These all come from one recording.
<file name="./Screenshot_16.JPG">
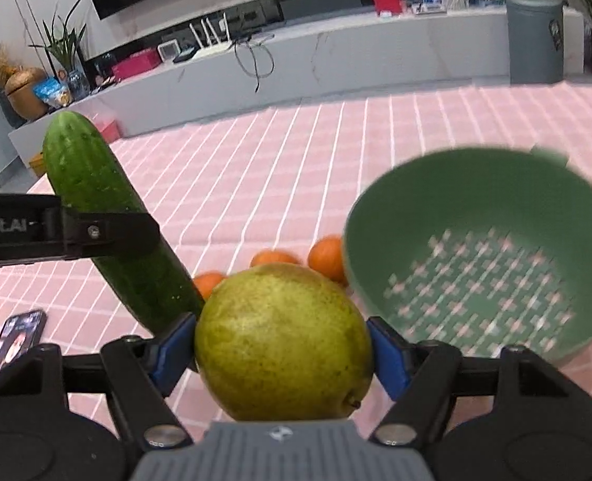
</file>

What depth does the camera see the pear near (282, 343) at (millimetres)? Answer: That's 107 millimetres.
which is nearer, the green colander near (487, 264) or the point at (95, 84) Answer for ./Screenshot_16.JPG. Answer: The green colander near (487, 264), by the look of it.
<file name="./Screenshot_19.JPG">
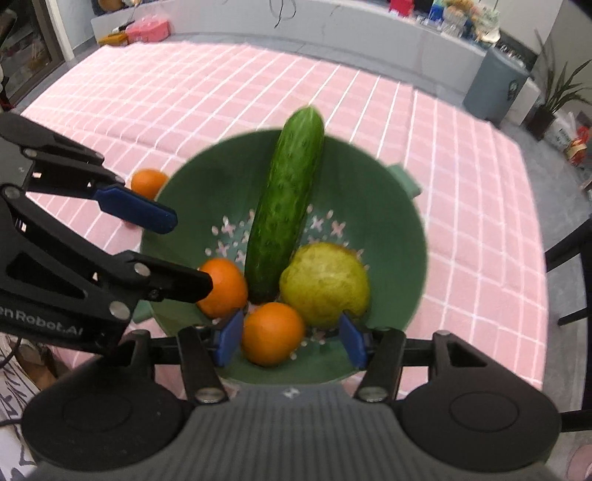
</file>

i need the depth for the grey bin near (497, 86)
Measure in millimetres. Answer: The camera is 871 millimetres from the grey bin near (497, 86).
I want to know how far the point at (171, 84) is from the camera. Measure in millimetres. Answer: It's roughly 385 millimetres from the lens.
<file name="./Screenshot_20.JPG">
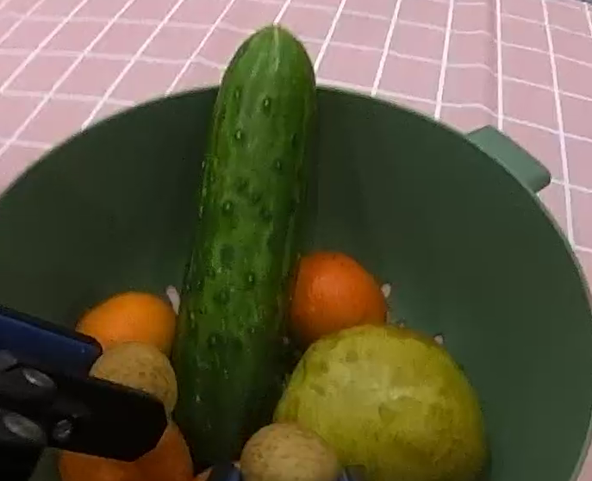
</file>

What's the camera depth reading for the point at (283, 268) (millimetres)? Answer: Depth: 210 millimetres.
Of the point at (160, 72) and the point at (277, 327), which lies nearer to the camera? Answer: The point at (277, 327) is closest.
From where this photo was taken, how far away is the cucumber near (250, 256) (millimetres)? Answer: Roughly 202 millimetres.
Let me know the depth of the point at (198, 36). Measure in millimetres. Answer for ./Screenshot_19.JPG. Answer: The point at (198, 36) sits about 1367 millimetres away.
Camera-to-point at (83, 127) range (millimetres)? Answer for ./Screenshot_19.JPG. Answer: The depth is 336 millimetres.
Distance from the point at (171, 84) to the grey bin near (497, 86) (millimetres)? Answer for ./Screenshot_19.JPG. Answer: Estimated: 1368 millimetres.
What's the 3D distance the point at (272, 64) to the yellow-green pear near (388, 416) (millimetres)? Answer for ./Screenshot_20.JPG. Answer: Estimated: 116 millimetres.
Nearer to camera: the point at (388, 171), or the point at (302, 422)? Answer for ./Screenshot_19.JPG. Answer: The point at (302, 422), it seems.
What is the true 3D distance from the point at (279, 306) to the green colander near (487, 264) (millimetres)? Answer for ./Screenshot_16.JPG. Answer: Around 246 millimetres, point to point.
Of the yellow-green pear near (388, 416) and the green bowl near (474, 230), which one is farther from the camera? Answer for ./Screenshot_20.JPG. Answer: Looks like the green bowl.
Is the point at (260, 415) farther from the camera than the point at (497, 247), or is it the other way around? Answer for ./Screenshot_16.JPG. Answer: The point at (497, 247) is further away.
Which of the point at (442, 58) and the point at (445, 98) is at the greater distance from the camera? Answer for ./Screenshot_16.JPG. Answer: I think the point at (442, 58).
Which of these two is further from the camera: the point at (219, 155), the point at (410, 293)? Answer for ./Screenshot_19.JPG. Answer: I'd go with the point at (219, 155).
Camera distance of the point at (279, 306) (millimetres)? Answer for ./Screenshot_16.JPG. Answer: 113 millimetres.
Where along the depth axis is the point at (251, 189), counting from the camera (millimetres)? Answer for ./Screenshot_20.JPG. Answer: 203 millimetres from the camera.
